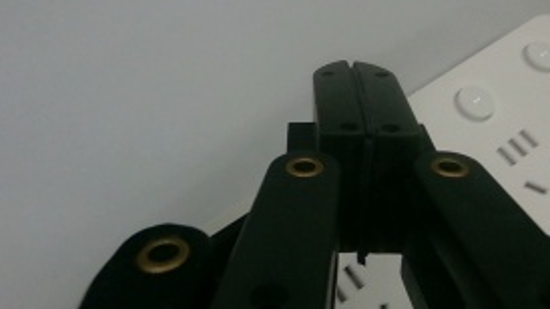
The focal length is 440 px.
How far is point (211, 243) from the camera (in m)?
0.066
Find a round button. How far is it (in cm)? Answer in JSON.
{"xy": [474, 101], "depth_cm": 16.6}
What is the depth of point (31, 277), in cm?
14.9
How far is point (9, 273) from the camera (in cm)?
14.9
